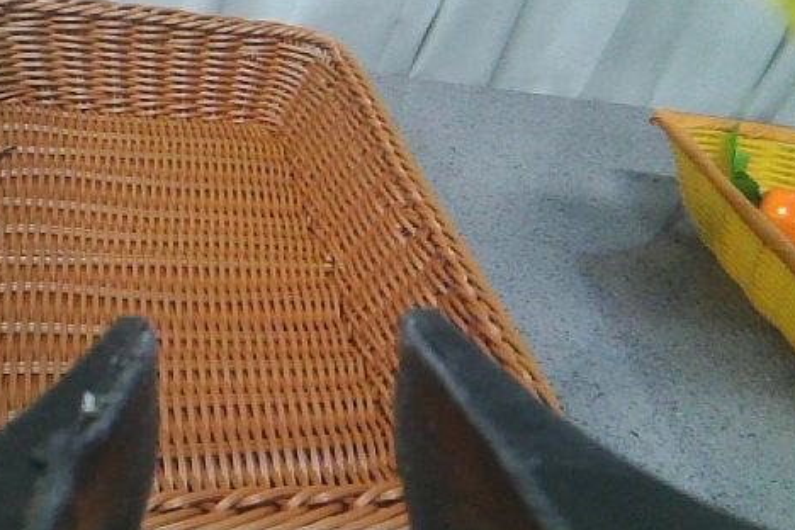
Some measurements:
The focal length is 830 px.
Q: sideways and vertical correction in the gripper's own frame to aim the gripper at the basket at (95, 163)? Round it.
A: Shift 9 cm left and 8 cm down.
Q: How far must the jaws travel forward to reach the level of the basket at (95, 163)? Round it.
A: Looks like 32 cm.
